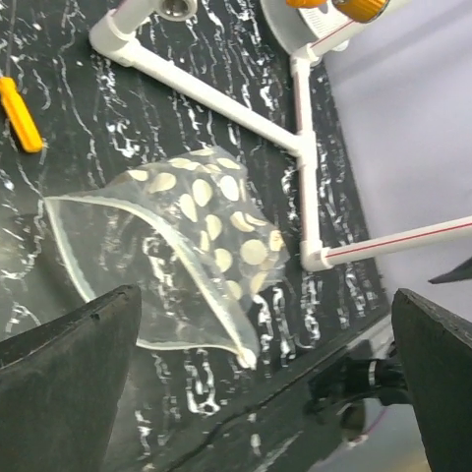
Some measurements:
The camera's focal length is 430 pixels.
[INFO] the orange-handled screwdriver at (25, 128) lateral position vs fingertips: Left: 219 millimetres.
